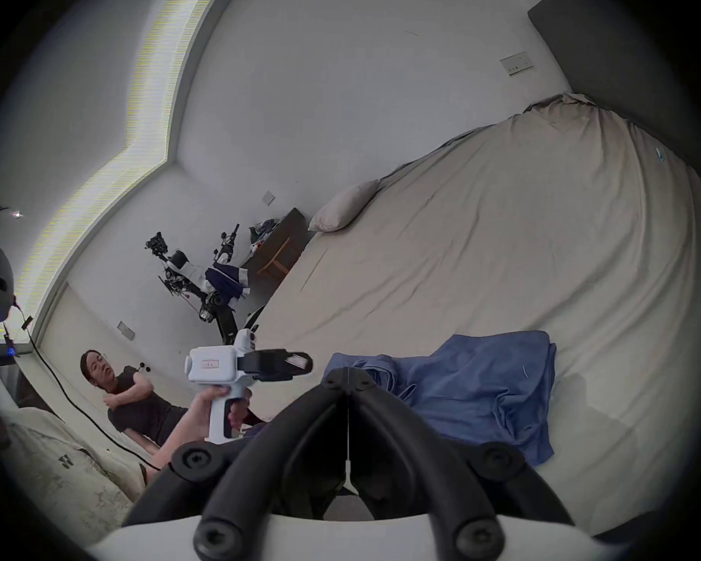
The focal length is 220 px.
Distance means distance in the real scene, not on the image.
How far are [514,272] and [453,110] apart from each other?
3.565ft

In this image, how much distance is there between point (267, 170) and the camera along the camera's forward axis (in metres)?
1.665

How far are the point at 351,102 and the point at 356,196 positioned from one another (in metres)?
0.617

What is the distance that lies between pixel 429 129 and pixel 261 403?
1.521 metres

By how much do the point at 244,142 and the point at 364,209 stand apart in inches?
50.81

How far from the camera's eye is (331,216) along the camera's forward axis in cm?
115.8

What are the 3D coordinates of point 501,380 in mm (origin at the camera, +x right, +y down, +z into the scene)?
(207, 138, 232)

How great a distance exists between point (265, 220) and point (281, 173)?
0.698m

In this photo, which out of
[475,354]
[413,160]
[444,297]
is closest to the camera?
[475,354]

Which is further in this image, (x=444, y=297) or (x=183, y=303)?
(x=183, y=303)

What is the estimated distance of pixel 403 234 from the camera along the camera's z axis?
68.7 cm

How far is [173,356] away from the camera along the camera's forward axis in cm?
170.1

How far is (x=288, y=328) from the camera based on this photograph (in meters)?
0.824

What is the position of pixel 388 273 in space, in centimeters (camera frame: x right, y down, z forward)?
(10.7, -2.0, 60.1)

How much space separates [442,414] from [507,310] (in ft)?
0.630

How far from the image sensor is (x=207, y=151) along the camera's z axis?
164.4 centimetres

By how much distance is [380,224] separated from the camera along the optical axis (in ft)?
2.895

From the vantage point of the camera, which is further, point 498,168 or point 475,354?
point 498,168

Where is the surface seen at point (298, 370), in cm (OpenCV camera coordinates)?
(-8.8, 15.4, 34.5)

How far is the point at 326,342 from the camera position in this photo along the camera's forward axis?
58.3 cm

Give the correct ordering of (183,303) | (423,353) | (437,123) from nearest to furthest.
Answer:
(423,353) < (437,123) < (183,303)

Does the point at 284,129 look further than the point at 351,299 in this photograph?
Yes

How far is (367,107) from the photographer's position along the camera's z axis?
102.0cm
